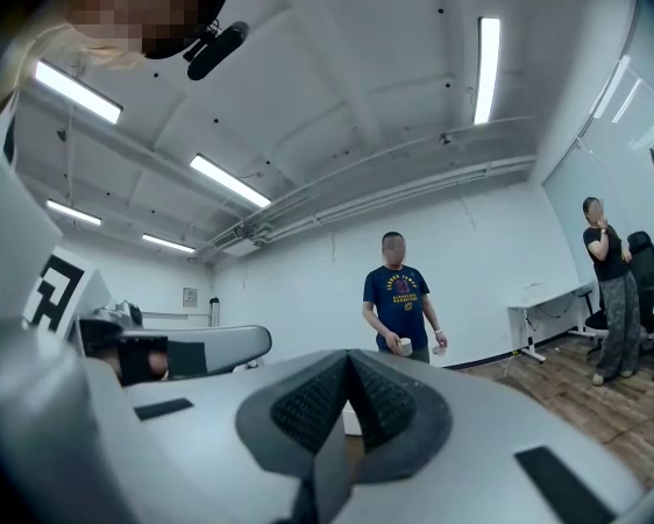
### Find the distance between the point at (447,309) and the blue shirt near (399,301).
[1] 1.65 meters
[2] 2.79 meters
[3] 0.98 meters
[1] 1.65 meters

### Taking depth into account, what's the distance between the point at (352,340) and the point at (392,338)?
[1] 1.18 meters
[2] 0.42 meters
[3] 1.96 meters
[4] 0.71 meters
[3] 1.96 meters

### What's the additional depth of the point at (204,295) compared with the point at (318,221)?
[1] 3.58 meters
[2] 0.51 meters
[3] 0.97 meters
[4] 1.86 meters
[4] 1.86 meters

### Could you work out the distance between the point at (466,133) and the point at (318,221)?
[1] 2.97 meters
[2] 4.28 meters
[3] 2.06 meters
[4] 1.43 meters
[1] 2.97 meters

